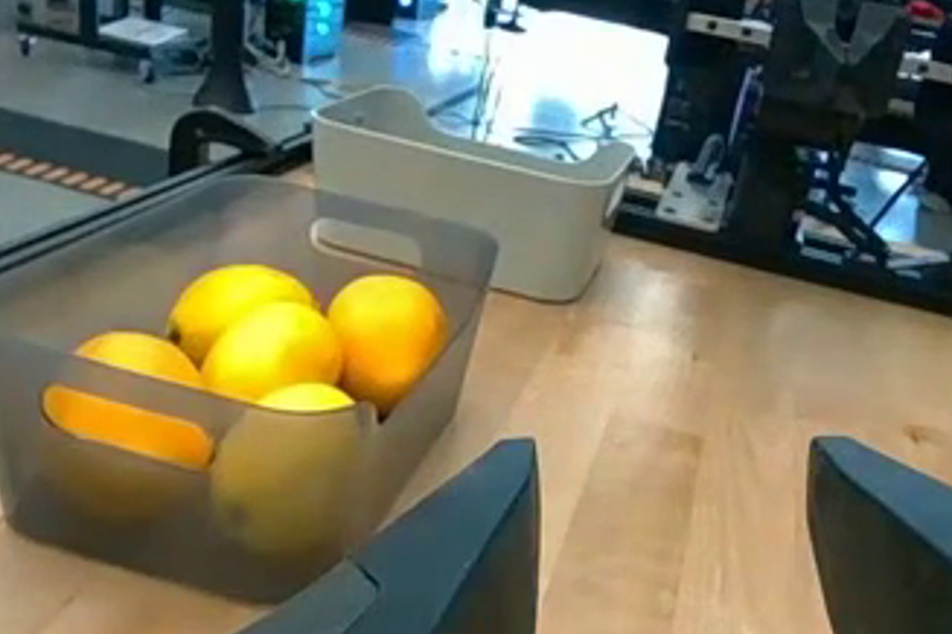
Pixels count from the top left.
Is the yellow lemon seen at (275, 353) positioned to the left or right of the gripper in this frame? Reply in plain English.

The answer is left.

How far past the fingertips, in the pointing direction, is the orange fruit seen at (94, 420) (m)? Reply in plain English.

Approximately 0.166m.

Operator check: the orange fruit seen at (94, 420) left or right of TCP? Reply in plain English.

Left, as far as I can tell.

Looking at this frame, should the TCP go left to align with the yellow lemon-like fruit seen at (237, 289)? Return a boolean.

True

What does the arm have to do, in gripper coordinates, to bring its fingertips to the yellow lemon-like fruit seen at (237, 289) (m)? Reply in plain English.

The gripper should go 0.160m left, 0.064m down and 0.288m forward.

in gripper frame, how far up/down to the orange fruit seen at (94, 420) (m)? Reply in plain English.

The TCP, moving up or down in the gripper's own frame to center on the orange fruit seen at (94, 420), needs to go 0.069m down.

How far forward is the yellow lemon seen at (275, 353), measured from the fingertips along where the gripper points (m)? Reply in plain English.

The yellow lemon seen at (275, 353): 0.241m.

